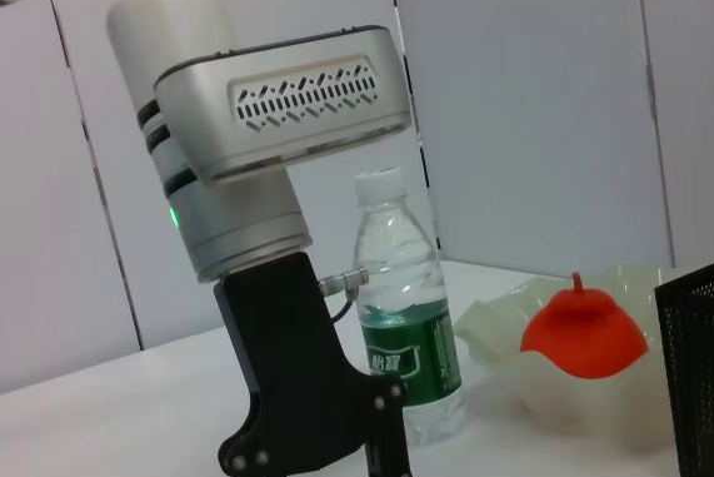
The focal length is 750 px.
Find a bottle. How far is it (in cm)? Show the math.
Pixel: (402, 309)
Endpoints: (378, 170), (427, 442)
Apparent span = √((427 - 378)² + (442 - 170)²) = 276 px
Real span ≈ 17.8 cm
Depth = focal length · real span / apparent span = 750 · 17.8 / 276 = 48.4 cm
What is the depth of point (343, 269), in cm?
100.1
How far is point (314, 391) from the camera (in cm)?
32.0
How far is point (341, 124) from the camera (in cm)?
29.2
